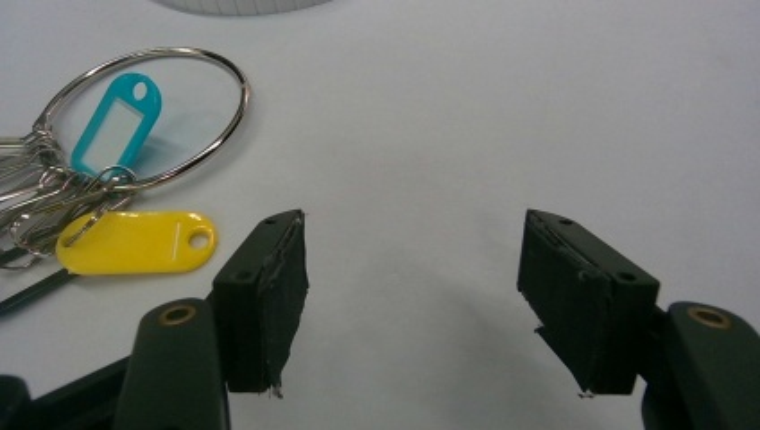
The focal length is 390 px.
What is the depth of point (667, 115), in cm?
17.1
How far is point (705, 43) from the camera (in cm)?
19.8
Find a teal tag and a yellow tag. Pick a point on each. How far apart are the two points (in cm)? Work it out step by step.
Teal tag: at (117, 120), depth ≈ 14.6 cm
Yellow tag: at (135, 242), depth ≈ 12.9 cm
Gap in the image plane ≈ 4.8 cm
Depth gap = 14.6 - 12.9 = 1.7 cm
Total distance = sqrt(gap in the image plane^2 + depth gap^2) = sqrt(4.8^2 + 1.7^2) = 5.1 cm
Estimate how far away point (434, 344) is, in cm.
11.8
